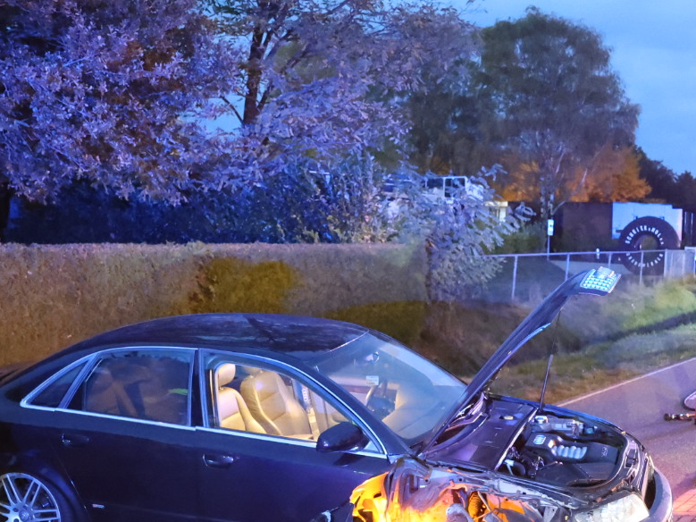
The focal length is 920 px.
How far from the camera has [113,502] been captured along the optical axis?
5.37 m

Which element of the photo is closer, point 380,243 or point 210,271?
point 210,271

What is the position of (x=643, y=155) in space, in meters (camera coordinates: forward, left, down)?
(66.67, -21.95, -7.92)

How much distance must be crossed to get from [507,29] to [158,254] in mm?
38788

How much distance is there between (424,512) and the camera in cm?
447

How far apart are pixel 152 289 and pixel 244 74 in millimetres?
4823

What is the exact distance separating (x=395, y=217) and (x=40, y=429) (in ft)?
34.7

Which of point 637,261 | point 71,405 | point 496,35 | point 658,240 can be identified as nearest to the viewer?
point 71,405

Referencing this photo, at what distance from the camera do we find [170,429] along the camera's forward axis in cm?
529

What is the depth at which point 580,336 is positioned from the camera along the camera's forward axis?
17.2 m

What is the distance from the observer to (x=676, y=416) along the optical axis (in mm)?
9180

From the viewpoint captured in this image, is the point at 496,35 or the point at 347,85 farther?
the point at 496,35

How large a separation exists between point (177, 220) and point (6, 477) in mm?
10087

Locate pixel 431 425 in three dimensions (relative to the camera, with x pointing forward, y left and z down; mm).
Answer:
(5139, -477, 937)

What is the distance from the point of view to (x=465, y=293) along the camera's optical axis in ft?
54.2

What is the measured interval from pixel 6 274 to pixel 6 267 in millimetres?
69

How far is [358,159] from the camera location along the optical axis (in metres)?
15.6

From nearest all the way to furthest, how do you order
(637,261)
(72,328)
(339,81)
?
(72,328), (339,81), (637,261)

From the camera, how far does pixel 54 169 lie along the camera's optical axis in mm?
11419

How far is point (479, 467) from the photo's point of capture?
447 cm

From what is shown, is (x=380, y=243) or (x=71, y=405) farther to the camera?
(x=380, y=243)

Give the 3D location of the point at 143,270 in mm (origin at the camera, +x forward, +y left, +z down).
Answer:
(11135, 2332, 135)

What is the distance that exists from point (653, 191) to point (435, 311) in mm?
60953
